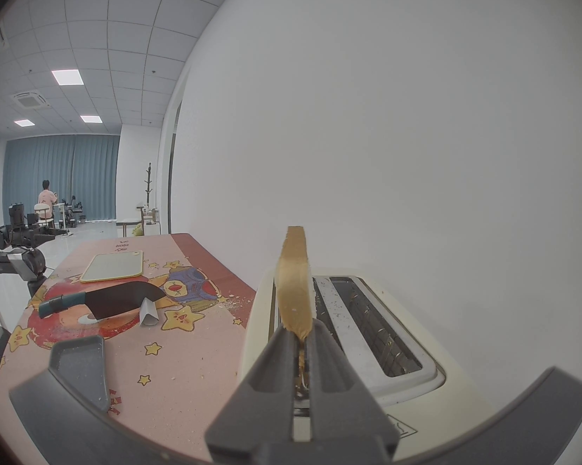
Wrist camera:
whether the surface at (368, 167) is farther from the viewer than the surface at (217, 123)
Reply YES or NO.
NO
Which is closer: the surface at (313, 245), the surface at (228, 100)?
surface at (313, 245)
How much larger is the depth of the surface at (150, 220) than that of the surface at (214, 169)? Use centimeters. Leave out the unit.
235.5
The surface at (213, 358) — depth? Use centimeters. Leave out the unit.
24.0
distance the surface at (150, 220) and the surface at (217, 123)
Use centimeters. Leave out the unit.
335.8
